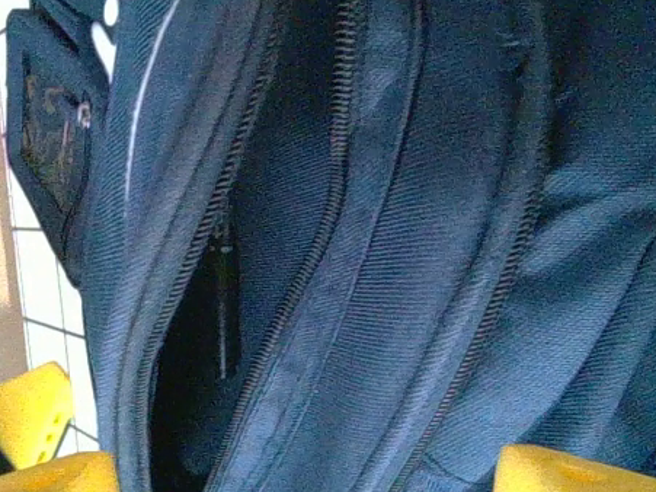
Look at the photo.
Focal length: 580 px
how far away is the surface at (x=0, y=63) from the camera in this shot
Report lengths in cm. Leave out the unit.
57.6
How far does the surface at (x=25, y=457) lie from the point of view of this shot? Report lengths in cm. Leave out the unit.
29.5
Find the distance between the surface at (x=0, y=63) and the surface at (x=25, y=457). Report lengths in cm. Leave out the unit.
44.9
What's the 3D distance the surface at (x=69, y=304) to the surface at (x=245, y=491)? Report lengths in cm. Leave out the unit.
41.4
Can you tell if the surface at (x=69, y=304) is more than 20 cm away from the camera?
Yes.
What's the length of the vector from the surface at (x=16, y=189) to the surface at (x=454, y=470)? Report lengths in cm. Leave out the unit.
57.9
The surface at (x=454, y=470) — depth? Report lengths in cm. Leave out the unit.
15.3
